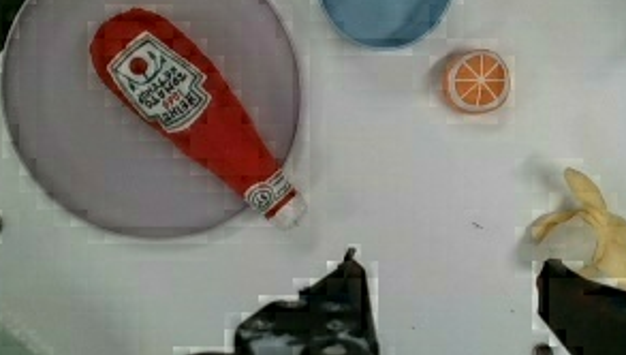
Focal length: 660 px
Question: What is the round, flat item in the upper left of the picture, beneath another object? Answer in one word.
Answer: Plate

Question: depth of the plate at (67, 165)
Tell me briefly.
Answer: 55.4 centimeters.

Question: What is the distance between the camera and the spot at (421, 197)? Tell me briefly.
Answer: Roughly 56.0 centimeters.

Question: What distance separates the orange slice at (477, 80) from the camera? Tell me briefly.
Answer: Maybe 54.3 centimeters.

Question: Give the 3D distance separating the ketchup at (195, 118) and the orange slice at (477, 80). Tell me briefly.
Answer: About 23.2 centimeters.

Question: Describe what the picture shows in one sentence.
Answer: A black gripper is above a white table with a plush ketchup bottle on a greyish plate, a toy orange slice, part of a blue round item and a pale yellow object that looks like a banana peel.

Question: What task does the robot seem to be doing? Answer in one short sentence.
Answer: It seems to be moving or sorting toy food items on a table.

